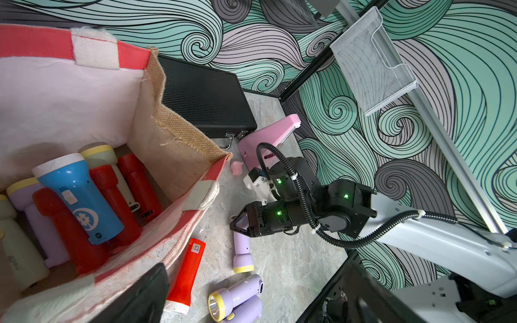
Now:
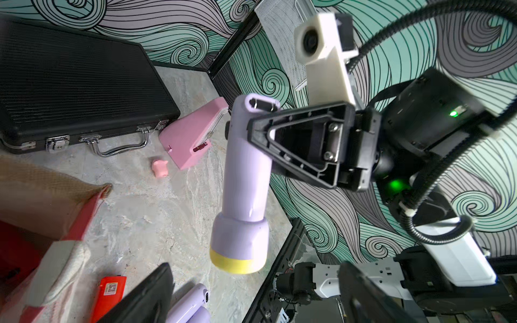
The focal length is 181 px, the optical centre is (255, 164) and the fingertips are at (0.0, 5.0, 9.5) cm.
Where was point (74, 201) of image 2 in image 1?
[208, 161]
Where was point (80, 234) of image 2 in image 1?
[215, 178]
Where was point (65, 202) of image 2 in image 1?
[202, 161]
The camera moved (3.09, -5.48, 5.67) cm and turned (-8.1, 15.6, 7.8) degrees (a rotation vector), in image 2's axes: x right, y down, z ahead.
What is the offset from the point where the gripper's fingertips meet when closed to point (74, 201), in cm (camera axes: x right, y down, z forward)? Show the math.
In image 1: (208, 161)
Lens distortion: small
With the camera's turn undone = (208, 161) rotated by (8.1, -15.6, -7.8) degrees = (147, 144)
Parallax in x = 147 - 74 = 73 px
Pixels from centre = 147 - 255 = -108 px
Depth = (focal length * move right - pixels from centre * move ahead) / parallax = (181 * 3.09 - (-108) * 5.67) / 73 = (559.29 - (-612.36)) / 73 = 1171.65 / 73 = 16.1 cm
Right of the camera ≈ -16.1 cm
Down from the camera ≈ 3.0 cm
Offset = (right, down, depth) - fingertips = (-16.1, 3.0, 16.1) - (0.0, 5.0, 9.5) = (-16.1, -2.0, 6.6) cm
If I closed now, would that point be between the fingertips? no
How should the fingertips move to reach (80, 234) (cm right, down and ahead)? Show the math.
In image 1: (215, 178)
Lens distortion: small
With the camera's turn undone = (215, 178) rotated by (8.1, -15.6, -7.8) degrees = (160, 162)
Parallax in x = 160 - 80 = 80 px
Pixels from centre = 160 - 255 = -95 px
Depth = (focal length * move right - pixels from centre * move ahead) / parallax = (181 * 3.09 - (-95) * 5.67) / 80 = (559.29 - (-538.65)) / 80 = 1097.94 / 80 = 13.7 cm
Right of the camera ≈ -13.2 cm
Down from the camera ≈ 5.0 cm
Offset = (right, down, depth) - fingertips = (-13.2, 5.0, 13.7) - (0.0, 5.0, 9.5) = (-13.2, 0.0, 4.2) cm
If I closed now, would that point be between the fingertips? no
